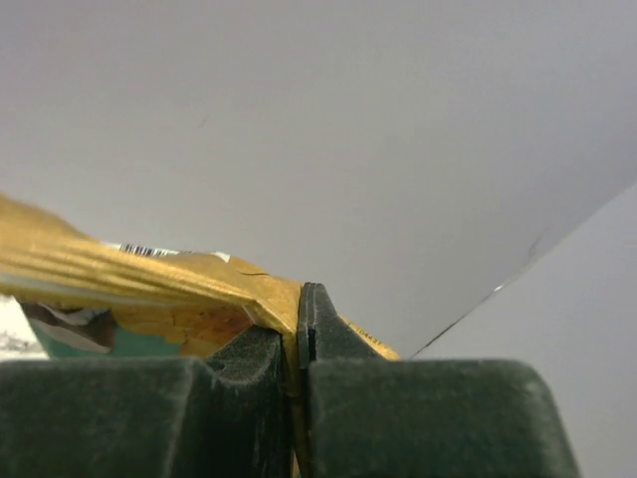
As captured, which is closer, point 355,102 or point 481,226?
point 355,102

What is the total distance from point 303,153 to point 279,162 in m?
0.031

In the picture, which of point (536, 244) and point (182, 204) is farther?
point (536, 244)

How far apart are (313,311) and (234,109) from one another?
37.0 cm

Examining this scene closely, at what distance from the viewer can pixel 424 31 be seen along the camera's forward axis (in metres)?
0.393

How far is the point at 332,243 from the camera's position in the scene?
56.5 cm

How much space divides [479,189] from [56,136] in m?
0.520

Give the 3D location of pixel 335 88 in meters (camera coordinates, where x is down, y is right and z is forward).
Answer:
(-0.165, 0.017, 0.422)

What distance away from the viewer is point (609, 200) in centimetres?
56.0

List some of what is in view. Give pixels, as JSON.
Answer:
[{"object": "golden chip bag", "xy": [130, 280]}]

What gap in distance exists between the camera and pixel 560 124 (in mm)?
475

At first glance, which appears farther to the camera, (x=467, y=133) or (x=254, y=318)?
(x=467, y=133)

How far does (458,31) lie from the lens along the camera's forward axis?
1.299ft

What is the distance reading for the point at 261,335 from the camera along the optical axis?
9.2cm

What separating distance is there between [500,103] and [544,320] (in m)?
0.332

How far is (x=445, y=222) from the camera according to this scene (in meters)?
0.558

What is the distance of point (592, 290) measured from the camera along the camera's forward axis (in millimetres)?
537

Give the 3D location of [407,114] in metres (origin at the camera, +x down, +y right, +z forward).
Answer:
(-0.146, 0.100, 0.449)
